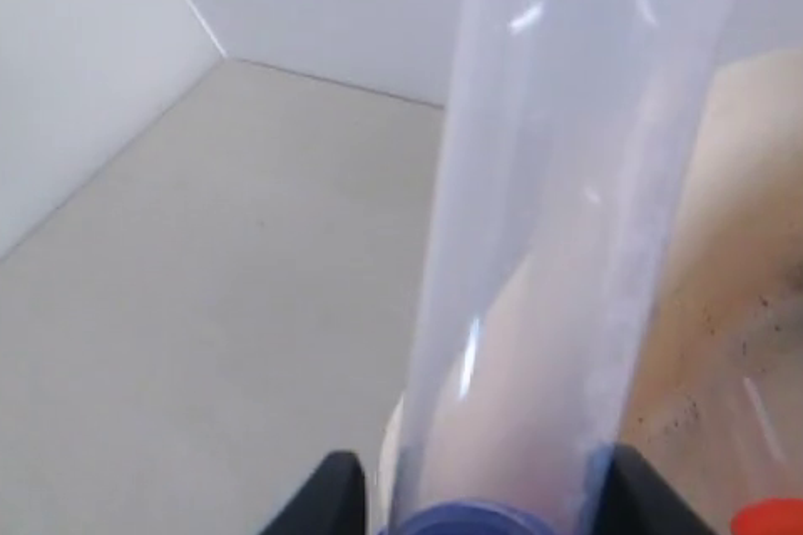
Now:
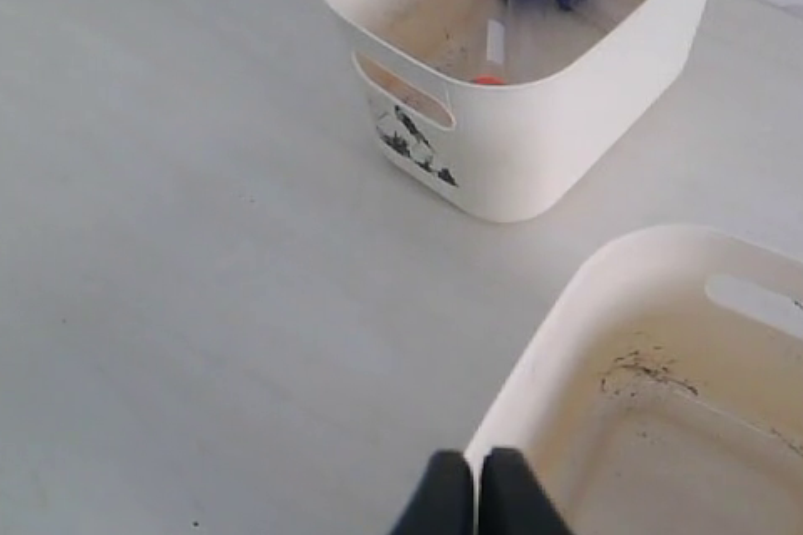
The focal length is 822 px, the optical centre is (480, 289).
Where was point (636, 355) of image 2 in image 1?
out of view
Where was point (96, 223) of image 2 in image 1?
out of view
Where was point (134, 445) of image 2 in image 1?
out of view
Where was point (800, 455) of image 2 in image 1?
out of view
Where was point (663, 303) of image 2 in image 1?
out of view
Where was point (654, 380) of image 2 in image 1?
out of view
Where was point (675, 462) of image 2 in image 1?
out of view
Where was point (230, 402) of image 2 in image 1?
out of view
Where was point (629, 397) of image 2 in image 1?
out of view
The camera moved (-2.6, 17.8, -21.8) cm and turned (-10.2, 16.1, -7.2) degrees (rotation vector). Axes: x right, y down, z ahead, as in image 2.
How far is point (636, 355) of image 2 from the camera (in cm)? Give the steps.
In image 1: out of view, so can't triangulate
Depth by eye ≈ 47.5 cm
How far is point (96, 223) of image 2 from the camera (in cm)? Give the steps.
In image 1: out of view, so can't triangulate
Depth by eye ≈ 57.7 cm
